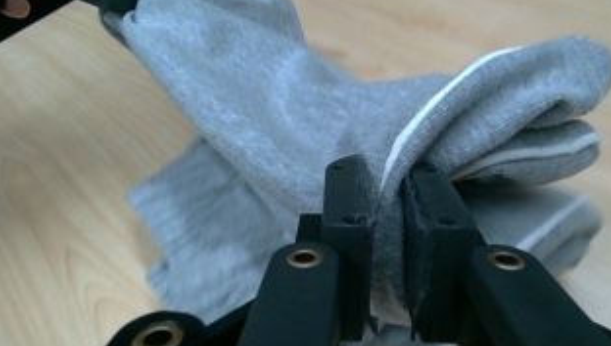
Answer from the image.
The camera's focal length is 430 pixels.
What is the depth value of pixel (568, 135)? Give it in inches. Tell me briefly.
From where the picture was taken, pixel (568, 135) is about 4.6 in away.
Farther one, pixel (551, 153) or pixel (484, 272)? Tell me briefly.
Checking pixel (551, 153) against pixel (484, 272), the farther from the camera turns out to be pixel (551, 153).
Not the pixel distance, the real one: how far is pixel (551, 153) from pixel (65, 94)? Give it in inches. Tell me briefly.
As the crow flies, pixel (551, 153) to pixel (65, 94) is 15.0 in.
please estimate depth for pixel (249, 118)
Give it in inches. Tell me briefly.
The range from the camera to pixel (249, 118) is 6.2 in.
Please determine how far apart pixel (249, 118) and pixel (484, 272) are. Give it in inches. Tell me briefly.
The 3D distance between pixel (249, 118) and pixel (484, 272) comes to 4.3 in.
Pixel (192, 235) from pixel (63, 239), distance? Give it in inches. Tell me briefly.
Straight-line distance, pixel (192, 235) to pixel (63, 239): 3.5 in.
Need depth of pixel (65, 94) from the camera. Give it in inches. Tell me briefly.
Pixel (65, 94) lies at roughly 14.8 in from the camera.
